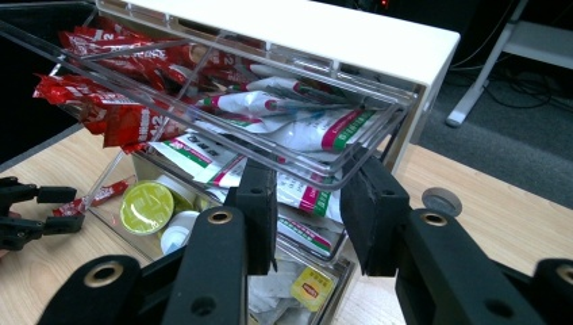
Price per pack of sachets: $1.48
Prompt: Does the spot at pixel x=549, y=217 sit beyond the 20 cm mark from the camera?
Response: yes

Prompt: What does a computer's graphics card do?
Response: It processes and produces the images shown on the screen.

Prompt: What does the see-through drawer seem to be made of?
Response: Plastic

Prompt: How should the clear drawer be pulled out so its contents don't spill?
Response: Slowly and kept level

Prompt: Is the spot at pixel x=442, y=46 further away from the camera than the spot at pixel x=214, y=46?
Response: no

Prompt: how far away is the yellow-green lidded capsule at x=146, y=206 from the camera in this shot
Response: 29.1 cm

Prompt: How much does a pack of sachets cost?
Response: $1.48

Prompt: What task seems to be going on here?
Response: A robot or hand-held gripper seems to be opening or closing a drawer of a small storage unit.

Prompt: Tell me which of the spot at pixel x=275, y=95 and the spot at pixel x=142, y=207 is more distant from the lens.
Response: the spot at pixel x=142, y=207

